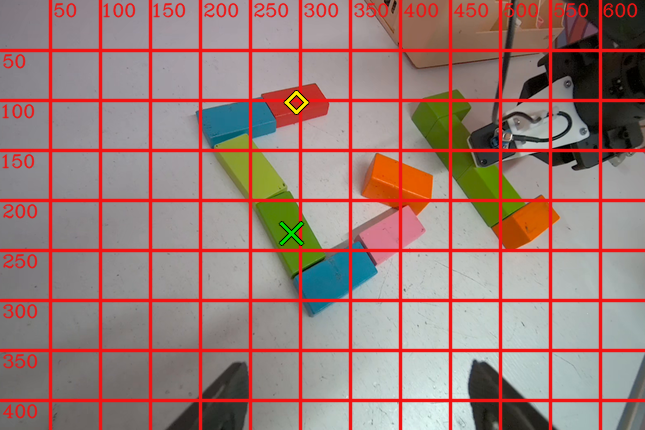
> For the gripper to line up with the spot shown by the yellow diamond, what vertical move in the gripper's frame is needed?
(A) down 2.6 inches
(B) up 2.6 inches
B
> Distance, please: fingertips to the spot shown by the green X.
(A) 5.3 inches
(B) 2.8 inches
A
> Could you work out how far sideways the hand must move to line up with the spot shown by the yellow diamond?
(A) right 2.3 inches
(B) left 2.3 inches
B
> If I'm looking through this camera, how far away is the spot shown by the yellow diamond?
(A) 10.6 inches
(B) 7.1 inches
A
